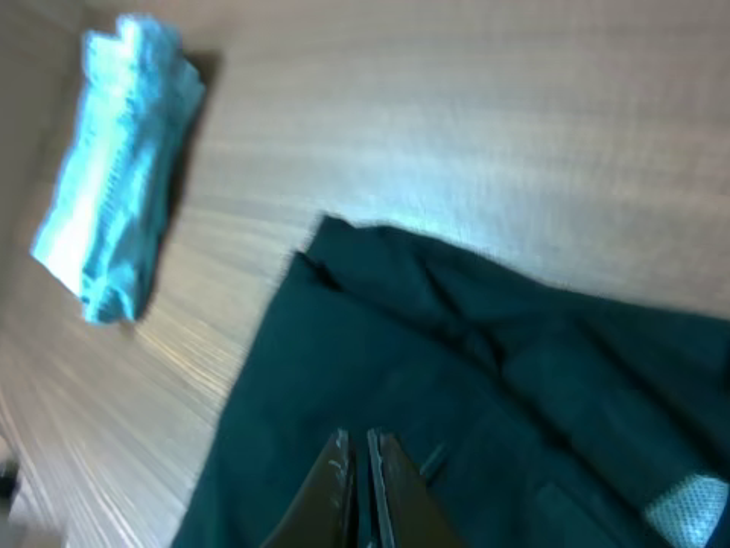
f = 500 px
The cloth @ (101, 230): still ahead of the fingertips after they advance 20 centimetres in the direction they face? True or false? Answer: True
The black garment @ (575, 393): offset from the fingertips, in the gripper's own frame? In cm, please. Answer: Right 8.6 centimetres, down 6.3 centimetres, forward 9.8 centimetres
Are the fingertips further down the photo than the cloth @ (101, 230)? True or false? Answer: True
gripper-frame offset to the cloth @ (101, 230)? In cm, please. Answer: Left 25.4 centimetres, down 8.3 centimetres, forward 35.7 centimetres
